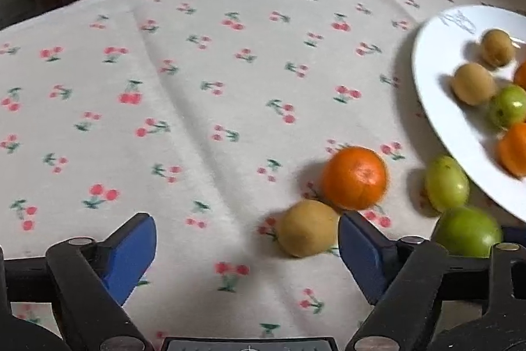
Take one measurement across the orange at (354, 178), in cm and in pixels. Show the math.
Physical span ~ 3.3 cm
Edges: (321, 178), (387, 178)
Apparent span = 387 - 321 = 66 px
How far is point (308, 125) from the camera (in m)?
0.246
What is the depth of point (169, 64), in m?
0.264
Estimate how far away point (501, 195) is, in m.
0.209
